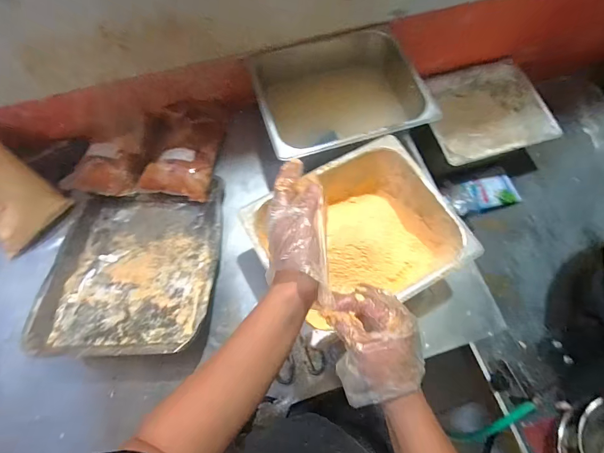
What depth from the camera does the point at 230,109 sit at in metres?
0.79

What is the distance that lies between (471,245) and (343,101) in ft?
1.40

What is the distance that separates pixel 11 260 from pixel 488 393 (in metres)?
1.07

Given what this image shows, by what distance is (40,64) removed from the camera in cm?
59.5

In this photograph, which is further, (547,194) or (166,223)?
(547,194)

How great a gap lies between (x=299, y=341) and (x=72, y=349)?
37.1 cm

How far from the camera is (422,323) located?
656mm

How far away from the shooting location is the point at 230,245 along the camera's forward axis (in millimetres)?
692

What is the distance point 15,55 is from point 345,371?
2.381 feet

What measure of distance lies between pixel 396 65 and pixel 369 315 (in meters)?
0.60

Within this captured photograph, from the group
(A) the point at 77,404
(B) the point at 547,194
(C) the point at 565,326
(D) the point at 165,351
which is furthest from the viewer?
(B) the point at 547,194

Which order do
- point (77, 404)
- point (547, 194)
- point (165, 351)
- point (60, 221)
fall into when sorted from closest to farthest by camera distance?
point (165, 351) → point (77, 404) → point (60, 221) → point (547, 194)

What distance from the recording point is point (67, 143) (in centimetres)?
70.9

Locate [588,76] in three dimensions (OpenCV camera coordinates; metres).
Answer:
(0.860, -0.451, 1.035)

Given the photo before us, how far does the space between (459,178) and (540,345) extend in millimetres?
453

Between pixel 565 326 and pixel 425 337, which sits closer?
pixel 425 337

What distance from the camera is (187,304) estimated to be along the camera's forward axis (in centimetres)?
60.2

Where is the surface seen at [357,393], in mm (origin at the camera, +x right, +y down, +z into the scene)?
(57, 173, 348)

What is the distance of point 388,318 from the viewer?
1.133 feet

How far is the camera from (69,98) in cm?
65.5

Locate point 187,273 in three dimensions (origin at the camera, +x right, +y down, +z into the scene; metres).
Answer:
(-0.217, 0.089, 0.638)

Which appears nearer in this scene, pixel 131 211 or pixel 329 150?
pixel 329 150

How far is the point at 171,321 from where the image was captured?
22.94 inches
